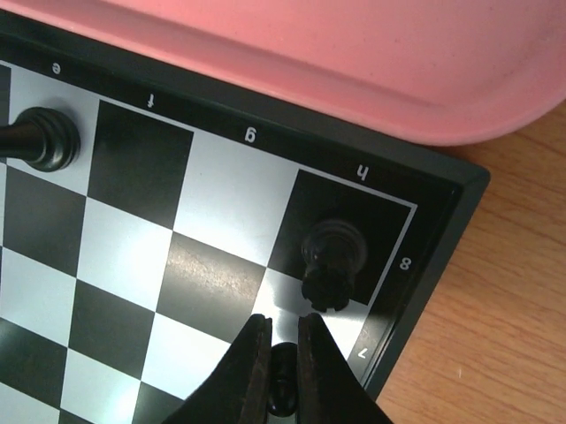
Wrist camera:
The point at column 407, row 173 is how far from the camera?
about 8.9 centimetres

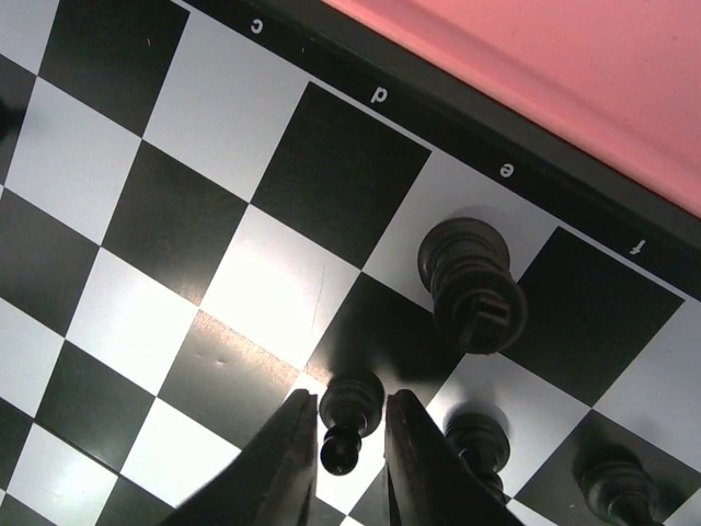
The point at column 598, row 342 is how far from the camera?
about 9.7 centimetres

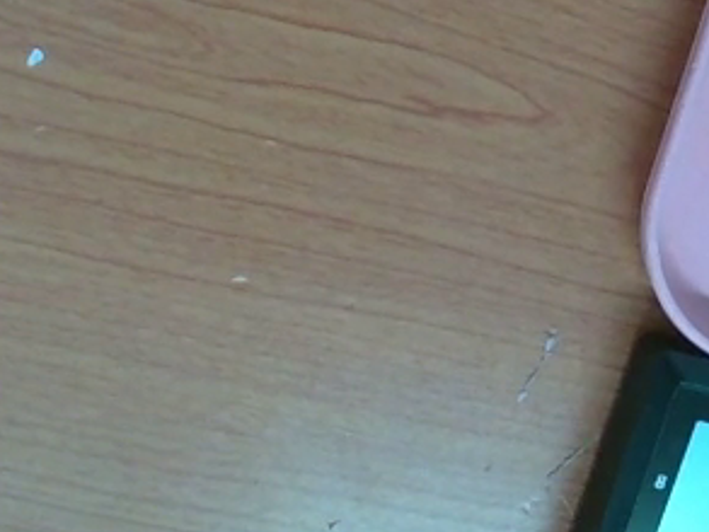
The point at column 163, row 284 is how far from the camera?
about 21.4 centimetres

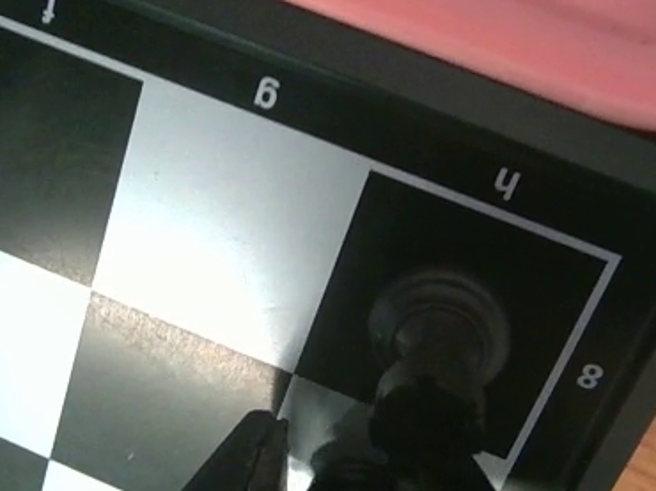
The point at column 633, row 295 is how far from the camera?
about 8.6 centimetres

